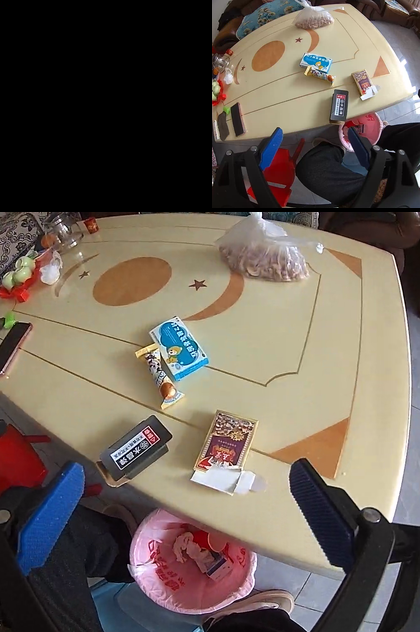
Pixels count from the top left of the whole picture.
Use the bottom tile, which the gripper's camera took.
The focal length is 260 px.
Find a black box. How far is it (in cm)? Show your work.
Location: (135, 453)
Edges: (121, 436), (146, 468)
Apparent size = √((146 − 121)² + (468 − 436)²) = 41 px
Actual size ≈ 5.6 cm
Depth = focal length × actual size ÷ apparent size = 260 × 5.6 ÷ 41 = 35.5 cm
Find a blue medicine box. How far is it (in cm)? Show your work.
Location: (179, 348)
Edges: (161, 357), (194, 338)
Apparent size = √((194 − 161)² + (357 − 338)²) = 38 px
Actual size ≈ 6.3 cm
Depth = focal length × actual size ÷ apparent size = 260 × 6.3 ÷ 38 = 43.1 cm
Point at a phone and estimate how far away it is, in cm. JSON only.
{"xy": [9, 348], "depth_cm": 54.2}
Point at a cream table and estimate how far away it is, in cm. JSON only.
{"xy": [337, 365], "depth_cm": 37.3}
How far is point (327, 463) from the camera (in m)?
0.306
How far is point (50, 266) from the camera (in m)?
0.629
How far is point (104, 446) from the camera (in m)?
0.384
